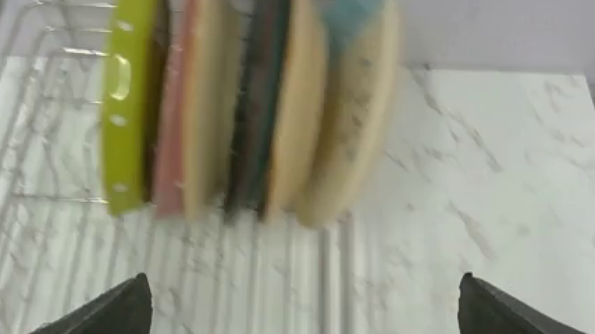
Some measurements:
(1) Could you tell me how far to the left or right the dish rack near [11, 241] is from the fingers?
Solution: 0.264m to the left
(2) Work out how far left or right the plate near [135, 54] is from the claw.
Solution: 0.112m to the left
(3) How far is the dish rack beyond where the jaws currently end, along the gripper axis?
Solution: 0.217m
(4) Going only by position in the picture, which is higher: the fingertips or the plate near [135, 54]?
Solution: the plate near [135, 54]
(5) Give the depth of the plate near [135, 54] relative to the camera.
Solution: 0.359m
